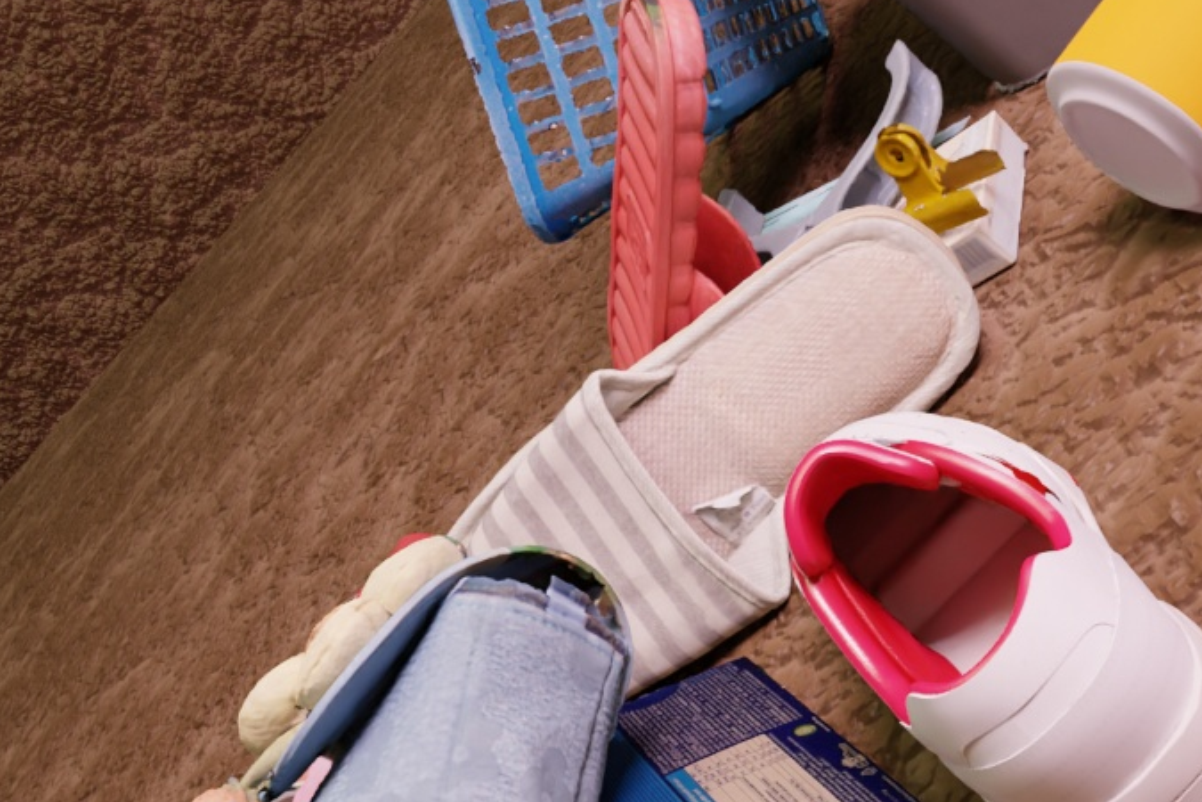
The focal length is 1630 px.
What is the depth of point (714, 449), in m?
0.61
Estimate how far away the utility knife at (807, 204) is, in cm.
81.1
